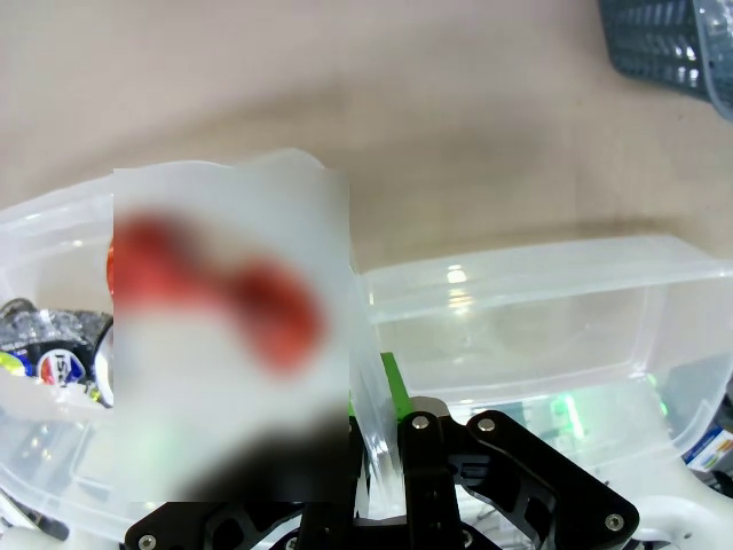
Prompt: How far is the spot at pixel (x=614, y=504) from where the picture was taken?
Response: The depth of the spot at pixel (x=614, y=504) is 7.2 cm.

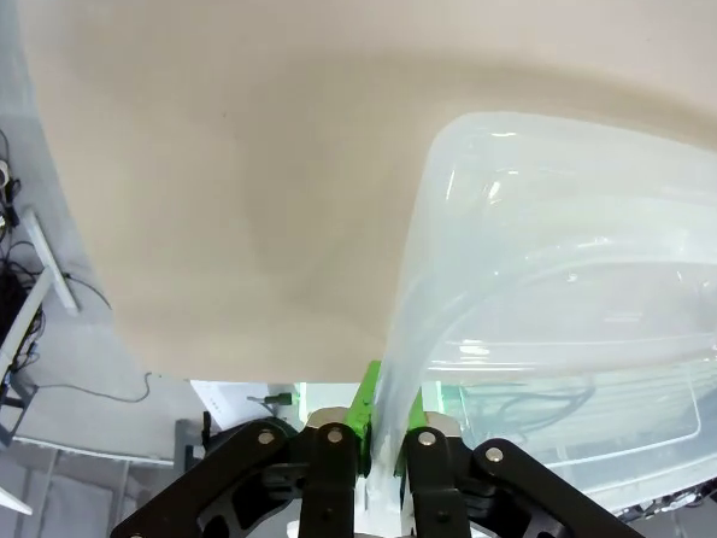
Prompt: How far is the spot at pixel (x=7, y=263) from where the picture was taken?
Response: The depth of the spot at pixel (x=7, y=263) is 110.2 cm.

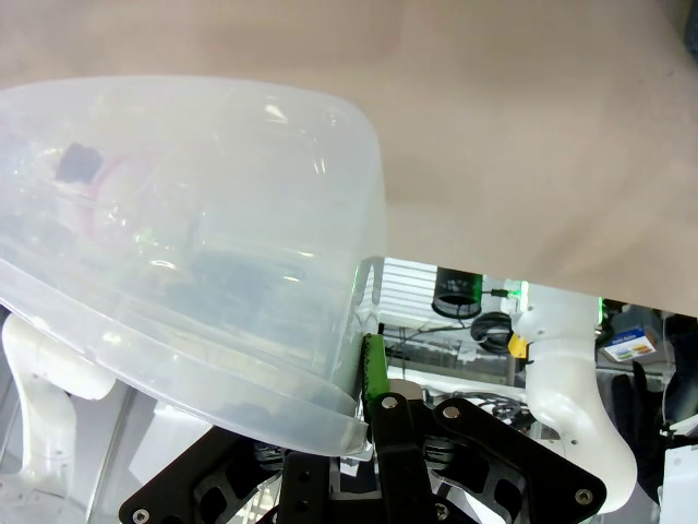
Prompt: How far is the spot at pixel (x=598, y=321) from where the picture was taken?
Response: The depth of the spot at pixel (x=598, y=321) is 53.1 cm.

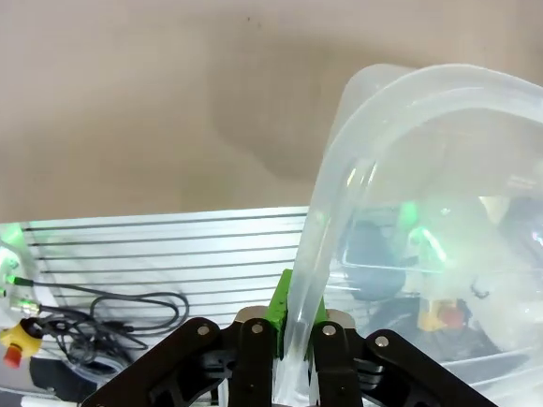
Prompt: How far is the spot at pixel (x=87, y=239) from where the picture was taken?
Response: The depth of the spot at pixel (x=87, y=239) is 41.2 cm.

